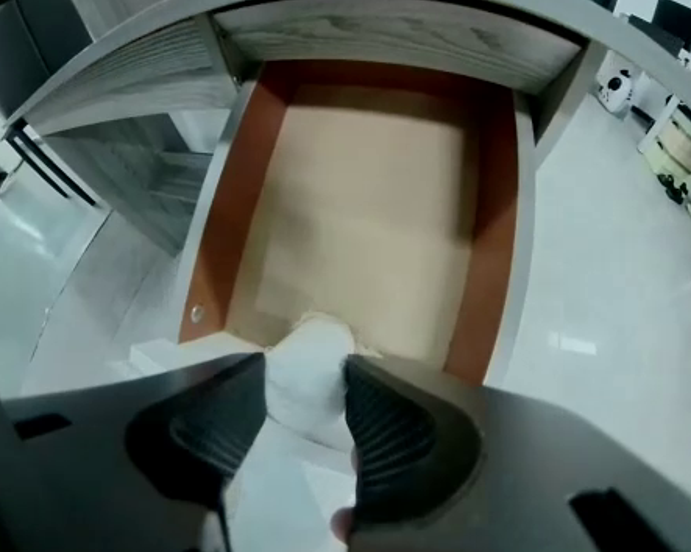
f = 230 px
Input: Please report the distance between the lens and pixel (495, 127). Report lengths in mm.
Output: 137 mm
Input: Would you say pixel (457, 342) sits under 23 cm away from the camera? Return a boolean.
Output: true
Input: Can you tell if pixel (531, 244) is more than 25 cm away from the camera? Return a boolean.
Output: false
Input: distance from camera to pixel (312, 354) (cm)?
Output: 9.9 cm
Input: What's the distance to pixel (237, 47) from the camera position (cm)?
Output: 10.4 cm
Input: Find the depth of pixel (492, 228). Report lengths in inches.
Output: 5.4 in
